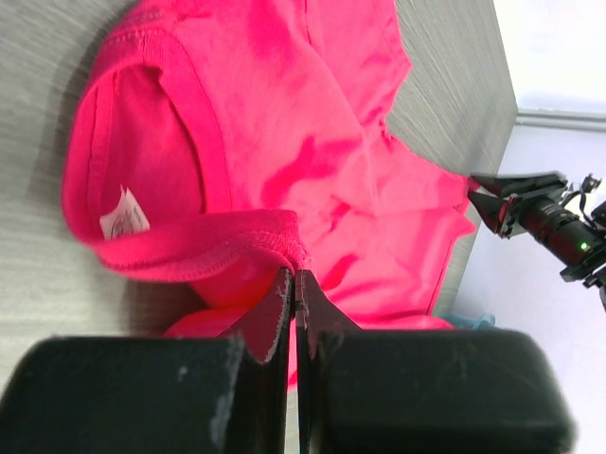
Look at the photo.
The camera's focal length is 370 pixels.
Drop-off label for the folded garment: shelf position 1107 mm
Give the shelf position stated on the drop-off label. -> The shelf position is 1107 mm.
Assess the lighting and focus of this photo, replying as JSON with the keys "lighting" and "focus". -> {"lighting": "bright", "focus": "mostly sharp, with the nearest gripper parts a little soft"}
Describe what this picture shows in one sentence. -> A bright pinkish-red garment lies crumpled on a grey wood-look surface, with a dark gripper holding part of it in the foreground and another black gripper at its edge on the right.
Looking at this photo, what's the depth of pixel 505,276? -> approximately 0.776 meters
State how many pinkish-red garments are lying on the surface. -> There is one pinkish-red garment.
